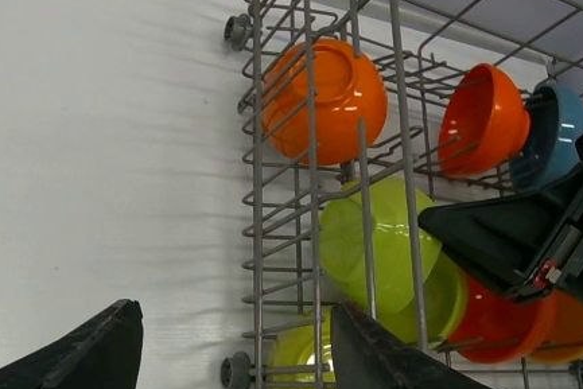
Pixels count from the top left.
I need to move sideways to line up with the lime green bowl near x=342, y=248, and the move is 6.9 cm to the right.
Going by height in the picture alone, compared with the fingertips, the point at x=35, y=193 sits higher.
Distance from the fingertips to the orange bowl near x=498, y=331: 39.3 cm.
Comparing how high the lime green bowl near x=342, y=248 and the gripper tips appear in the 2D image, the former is higher.
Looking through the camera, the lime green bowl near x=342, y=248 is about 38.9 cm away.
